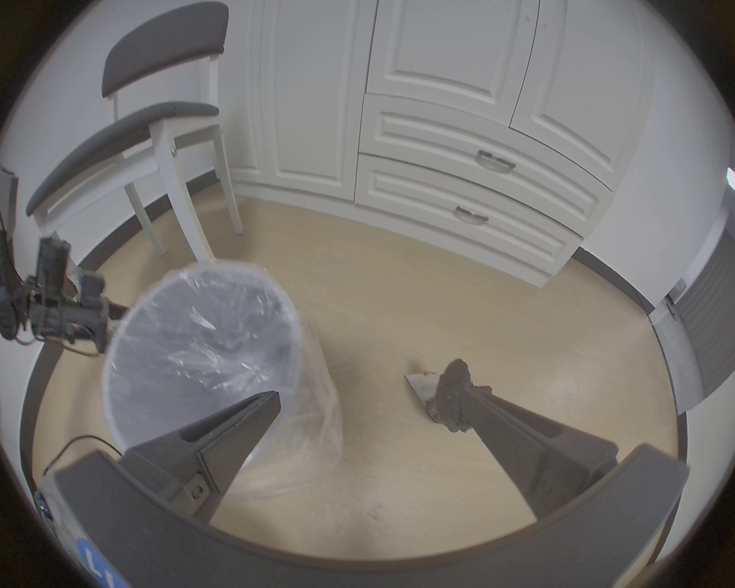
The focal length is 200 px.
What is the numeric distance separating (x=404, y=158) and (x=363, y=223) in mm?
295

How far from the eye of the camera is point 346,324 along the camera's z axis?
1.491 feet

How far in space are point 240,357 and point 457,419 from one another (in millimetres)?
294

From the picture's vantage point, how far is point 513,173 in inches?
16.51

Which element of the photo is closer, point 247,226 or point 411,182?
point 411,182

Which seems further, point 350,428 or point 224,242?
point 224,242

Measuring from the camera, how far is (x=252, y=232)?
0.648m

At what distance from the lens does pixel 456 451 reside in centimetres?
29.3

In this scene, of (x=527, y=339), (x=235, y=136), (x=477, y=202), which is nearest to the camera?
(x=527, y=339)

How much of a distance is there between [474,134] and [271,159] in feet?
2.369

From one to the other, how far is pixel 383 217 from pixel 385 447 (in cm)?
68.7

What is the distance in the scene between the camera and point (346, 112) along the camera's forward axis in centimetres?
45.9

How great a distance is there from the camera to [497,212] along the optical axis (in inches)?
20.43

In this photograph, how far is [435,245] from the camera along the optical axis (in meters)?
0.705

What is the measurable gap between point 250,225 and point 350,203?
399 mm

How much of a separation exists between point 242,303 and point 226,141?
0.939 m

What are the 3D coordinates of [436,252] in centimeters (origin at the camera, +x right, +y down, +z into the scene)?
(24.6, -15.1, 68.1)

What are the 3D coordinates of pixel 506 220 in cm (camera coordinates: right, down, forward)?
(43.6, -23.4, 52.2)

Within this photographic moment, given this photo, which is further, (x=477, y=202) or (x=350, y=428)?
(x=477, y=202)

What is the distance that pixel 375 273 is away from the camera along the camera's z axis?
0.574 meters

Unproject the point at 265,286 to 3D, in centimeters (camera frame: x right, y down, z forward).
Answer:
(-10.7, -0.9, 19.3)

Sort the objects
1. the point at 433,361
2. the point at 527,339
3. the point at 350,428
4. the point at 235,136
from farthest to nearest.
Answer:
the point at 235,136
the point at 527,339
the point at 433,361
the point at 350,428

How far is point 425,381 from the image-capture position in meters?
0.340
